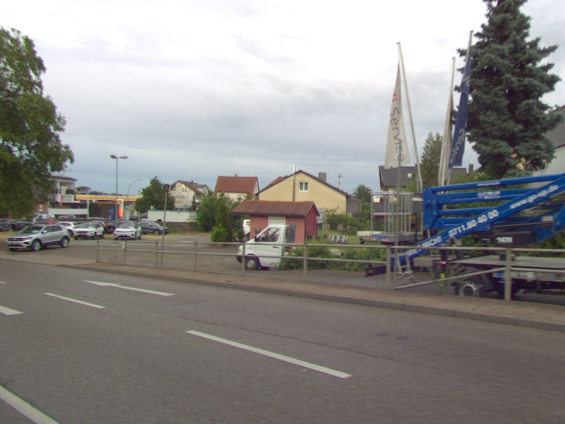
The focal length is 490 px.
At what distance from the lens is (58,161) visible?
3873cm

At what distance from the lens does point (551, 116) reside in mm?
14834

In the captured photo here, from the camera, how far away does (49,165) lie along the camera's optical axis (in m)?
37.9

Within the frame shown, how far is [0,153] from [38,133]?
2.84 m

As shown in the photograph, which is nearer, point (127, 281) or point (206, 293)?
point (206, 293)

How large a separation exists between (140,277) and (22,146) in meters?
25.2

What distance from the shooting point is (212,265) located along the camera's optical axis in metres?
24.5

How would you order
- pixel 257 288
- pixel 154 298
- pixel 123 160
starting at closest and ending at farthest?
pixel 154 298, pixel 257 288, pixel 123 160

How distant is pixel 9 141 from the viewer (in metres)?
36.1

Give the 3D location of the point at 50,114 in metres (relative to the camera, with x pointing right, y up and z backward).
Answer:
(-16.45, 6.82, -37.43)

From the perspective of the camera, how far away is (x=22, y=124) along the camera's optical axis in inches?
1514

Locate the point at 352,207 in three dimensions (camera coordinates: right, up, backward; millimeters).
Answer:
(9485, 529, -64392)

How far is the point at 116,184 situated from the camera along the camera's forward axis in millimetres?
52311

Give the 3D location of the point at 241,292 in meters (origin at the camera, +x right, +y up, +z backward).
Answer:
(-0.88, -1.78, -11.34)

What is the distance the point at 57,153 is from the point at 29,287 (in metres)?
28.3

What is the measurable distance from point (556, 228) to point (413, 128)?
818 cm

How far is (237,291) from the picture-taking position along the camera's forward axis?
37.6 feet

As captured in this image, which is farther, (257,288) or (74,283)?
(74,283)

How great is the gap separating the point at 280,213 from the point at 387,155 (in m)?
18.5

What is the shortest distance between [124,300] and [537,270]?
821 cm

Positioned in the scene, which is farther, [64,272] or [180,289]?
[64,272]

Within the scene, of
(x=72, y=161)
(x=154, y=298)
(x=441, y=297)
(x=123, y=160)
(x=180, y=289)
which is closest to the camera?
(x=441, y=297)

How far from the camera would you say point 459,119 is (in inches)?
609
